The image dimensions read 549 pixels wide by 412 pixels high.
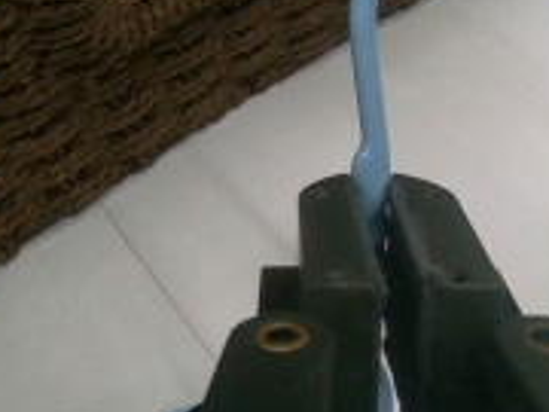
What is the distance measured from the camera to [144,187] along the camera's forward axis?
0.229 metres

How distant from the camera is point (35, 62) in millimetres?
174

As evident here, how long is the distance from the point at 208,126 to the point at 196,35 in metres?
0.041

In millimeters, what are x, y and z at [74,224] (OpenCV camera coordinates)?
(-66, 6, 224)

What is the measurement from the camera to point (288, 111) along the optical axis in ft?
0.795

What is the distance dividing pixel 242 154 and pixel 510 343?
0.571 feet

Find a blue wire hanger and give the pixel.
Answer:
[367,65]

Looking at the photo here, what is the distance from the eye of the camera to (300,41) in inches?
9.42

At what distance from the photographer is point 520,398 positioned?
61 millimetres

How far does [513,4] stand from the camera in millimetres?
262

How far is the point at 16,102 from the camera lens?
180mm

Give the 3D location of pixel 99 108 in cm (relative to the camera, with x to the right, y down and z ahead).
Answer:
(-5.4, -3.0, 20.8)

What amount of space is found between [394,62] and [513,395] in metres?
0.203

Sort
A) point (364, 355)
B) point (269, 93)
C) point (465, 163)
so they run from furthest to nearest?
point (269, 93)
point (465, 163)
point (364, 355)

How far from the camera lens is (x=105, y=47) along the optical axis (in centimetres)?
17.8

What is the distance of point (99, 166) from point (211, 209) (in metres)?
0.039

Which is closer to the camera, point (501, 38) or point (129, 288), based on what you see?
point (129, 288)

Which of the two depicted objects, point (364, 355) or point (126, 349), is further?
point (126, 349)
